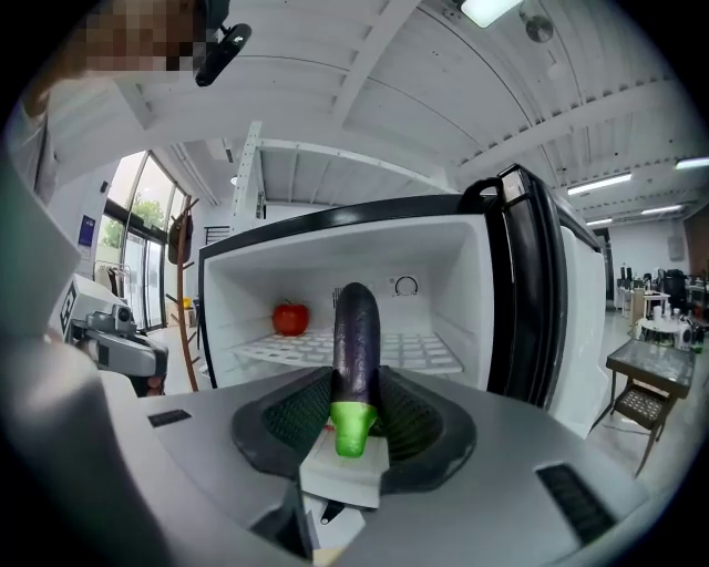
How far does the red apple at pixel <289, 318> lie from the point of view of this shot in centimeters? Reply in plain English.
The camera is separated from the red apple at pixel <289, 318> by 33.8 cm.
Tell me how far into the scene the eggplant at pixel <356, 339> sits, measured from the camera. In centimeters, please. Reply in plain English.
The camera is separated from the eggplant at pixel <356, 339> by 11.5 cm.
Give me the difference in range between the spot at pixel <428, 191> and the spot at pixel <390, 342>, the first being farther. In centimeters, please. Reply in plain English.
Relative to the camera, the spot at pixel <428, 191> is deeper than the spot at pixel <390, 342> by 79.0 cm.
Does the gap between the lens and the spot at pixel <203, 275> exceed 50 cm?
no
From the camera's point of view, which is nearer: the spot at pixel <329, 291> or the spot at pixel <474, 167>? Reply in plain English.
Comparing how far the spot at pixel <329, 291> and the spot at pixel <474, 167> are from the camera, the nearer is the spot at pixel <329, 291>.
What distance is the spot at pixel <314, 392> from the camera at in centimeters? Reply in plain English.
The range from the camera to the spot at pixel <314, 392> is 8.4 cm.
